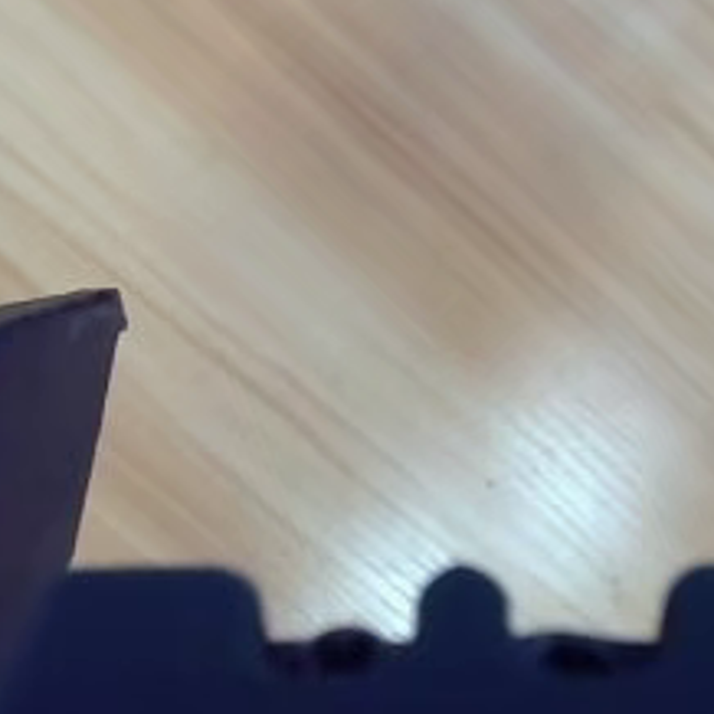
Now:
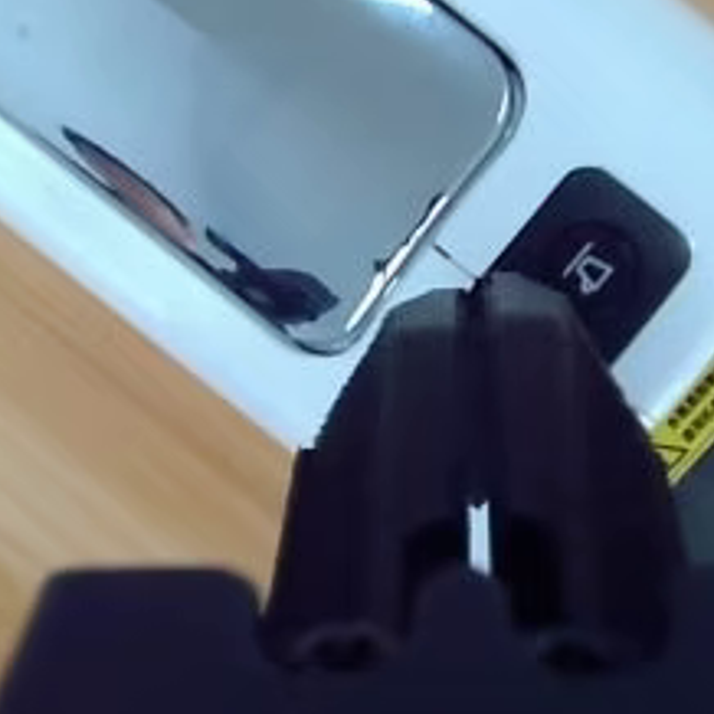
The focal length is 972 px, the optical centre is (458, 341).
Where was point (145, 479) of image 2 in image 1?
out of view
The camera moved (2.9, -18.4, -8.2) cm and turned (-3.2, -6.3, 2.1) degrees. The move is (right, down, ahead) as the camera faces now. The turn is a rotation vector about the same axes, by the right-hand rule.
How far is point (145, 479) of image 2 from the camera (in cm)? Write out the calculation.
In image 1: out of view, so can't triangulate
Estimated depth ≈ 38.2 cm
